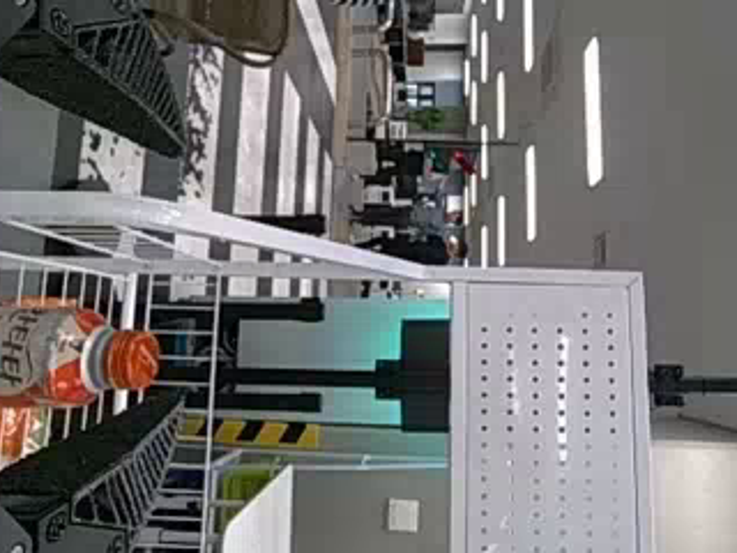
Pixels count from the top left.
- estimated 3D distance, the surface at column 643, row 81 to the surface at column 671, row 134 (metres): 0.63
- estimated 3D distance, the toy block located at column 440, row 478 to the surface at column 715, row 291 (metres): can't see any toy block
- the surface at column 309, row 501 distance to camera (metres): 2.12
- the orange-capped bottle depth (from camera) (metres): 0.29
